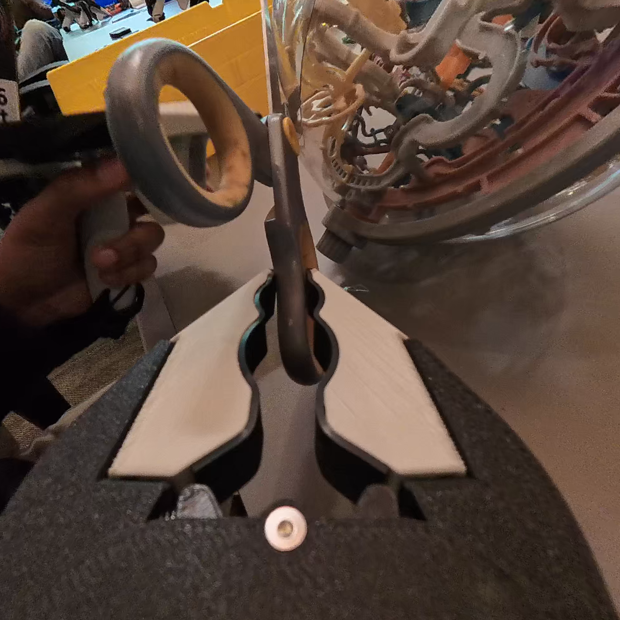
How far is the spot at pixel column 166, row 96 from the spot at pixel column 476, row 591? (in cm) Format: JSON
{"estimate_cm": 37.8}
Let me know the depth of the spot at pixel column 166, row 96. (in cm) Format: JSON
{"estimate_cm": 30.7}
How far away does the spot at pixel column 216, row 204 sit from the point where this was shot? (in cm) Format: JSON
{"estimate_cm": 9.2}
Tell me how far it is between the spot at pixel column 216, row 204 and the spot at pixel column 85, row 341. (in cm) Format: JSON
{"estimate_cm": 21.1}
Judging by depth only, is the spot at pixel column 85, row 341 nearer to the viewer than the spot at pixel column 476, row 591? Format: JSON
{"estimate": false}
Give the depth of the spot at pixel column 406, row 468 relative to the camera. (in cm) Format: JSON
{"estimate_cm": 6.6}
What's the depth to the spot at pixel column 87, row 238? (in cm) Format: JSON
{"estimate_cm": 20.5}
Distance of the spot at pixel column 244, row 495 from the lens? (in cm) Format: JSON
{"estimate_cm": 16.0}
